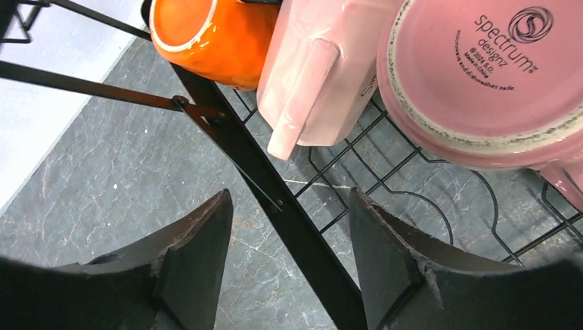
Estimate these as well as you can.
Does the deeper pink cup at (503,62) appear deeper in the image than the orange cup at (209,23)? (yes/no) no
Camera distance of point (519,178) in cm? Estimated at 22.3 centimetres.
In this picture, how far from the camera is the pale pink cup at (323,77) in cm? Somewhere near 18.5 centimetres.
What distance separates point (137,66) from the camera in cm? Looks like 43.9 centimetres.
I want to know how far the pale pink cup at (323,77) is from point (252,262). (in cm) Looks like 21.9 centimetres.
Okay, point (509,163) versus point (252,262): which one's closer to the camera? Point (509,163) sits closer.
